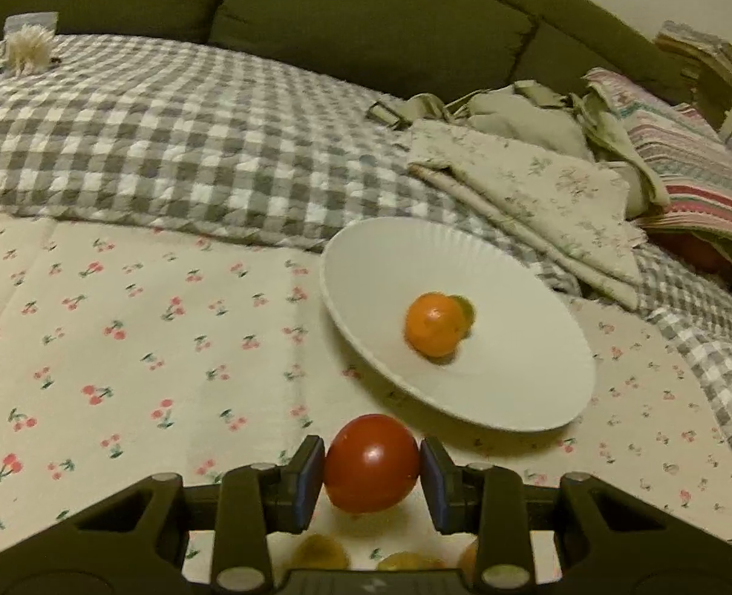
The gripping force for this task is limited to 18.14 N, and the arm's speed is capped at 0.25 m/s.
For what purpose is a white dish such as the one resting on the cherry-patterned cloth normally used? It is normally used for holding or serving food.
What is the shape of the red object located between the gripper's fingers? The red object is round, approximately spherical.
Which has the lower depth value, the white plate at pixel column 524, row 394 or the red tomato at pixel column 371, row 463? The red tomato
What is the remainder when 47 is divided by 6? The remainder is 5.
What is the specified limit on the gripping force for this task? The gripping force is limited to 18.14 N.
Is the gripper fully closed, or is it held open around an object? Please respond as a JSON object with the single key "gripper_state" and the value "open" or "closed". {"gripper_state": "open"}
